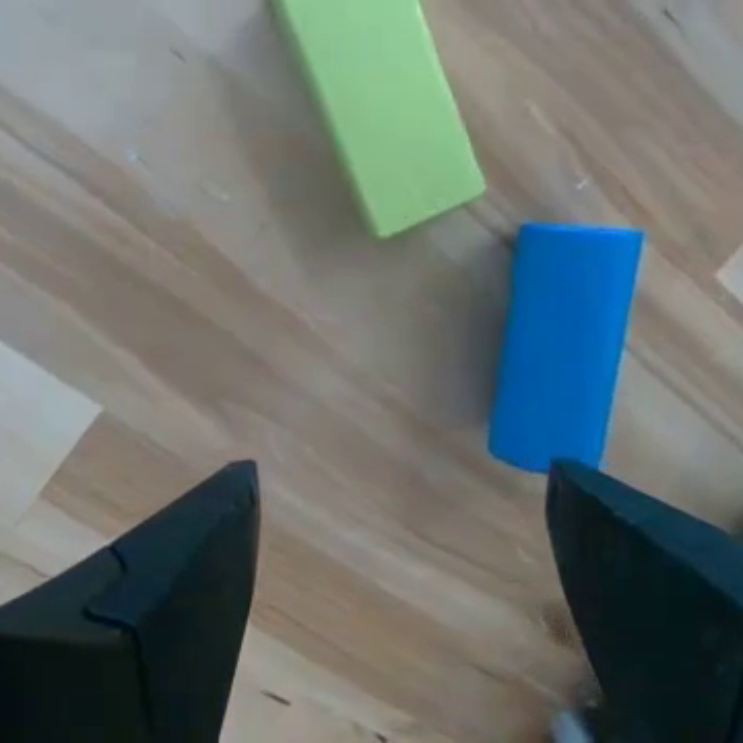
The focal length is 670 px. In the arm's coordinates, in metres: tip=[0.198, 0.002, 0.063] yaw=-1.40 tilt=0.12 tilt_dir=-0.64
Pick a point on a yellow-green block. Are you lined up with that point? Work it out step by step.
Yellow-green block: at (364, 48)
Going straight down, the gripper lands at: (361, 364)
Offset right in the picture ≈ -0.002 m
Offset up in the picture ≈ 0.076 m
Picture right, in the arm's axes = (cos(yaw), sin(yaw)) = (cos(-1.40), sin(-1.40)) = (0.170, -0.985)
Picture up, in the arm's axes = (-sin(yaw), cos(yaw)) = (0.985, 0.170)
Move = offset right × picture right + offset up × picture up = -0.002 × (0.170, -0.985) + 0.076 × (0.985, 0.170) = (0.075, 0.015) m
Goal = tip + move = (0.198, 0.002) + (0.075, 0.015) = (0.273, 0.017) m
Length of the move = √(0.075² + 0.015²) = 0.076 m
Lined up (within 0.02 m)? 0.076 ≥ 0.02, so no
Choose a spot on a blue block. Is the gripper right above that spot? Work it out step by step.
Blue block: at (574, 261)
Going straight down, the gripper lands at: (361, 364)
Offset right in the picture ≈ 0.048 m
Offset up in the picture ≈ 0.030 m
Picture right, in the arm's axes = (cos(yaw), sin(yaw)) = (cos(-1.40), sin(-1.40)) = (0.170, -0.985)
Picture up, in the arm's axes = (-sin(yaw), cos(yaw)) = (0.985, 0.170)
Move = offset right × picture right + offset up × picture up = 0.048 × (0.170, -0.985) + 0.030 × (0.985, 0.170) = (0.038, -0.042) m
Goal = tip + move = (0.198, 0.002) + (0.038, -0.042) = (0.236, -0.040) m
Length of the move = √(0.038² + (-0.042)²) = 0.057 m
Lined up (within 0.02 m)? 0.057 ≥ 0.02, so no
